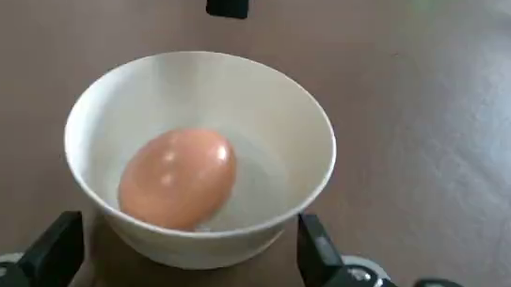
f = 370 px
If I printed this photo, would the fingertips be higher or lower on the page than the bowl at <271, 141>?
lower
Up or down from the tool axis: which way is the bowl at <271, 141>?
up
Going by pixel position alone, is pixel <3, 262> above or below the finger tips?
below
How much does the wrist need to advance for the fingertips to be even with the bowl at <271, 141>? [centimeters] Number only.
5
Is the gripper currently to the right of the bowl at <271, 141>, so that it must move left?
no
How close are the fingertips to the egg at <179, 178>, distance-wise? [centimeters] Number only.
2
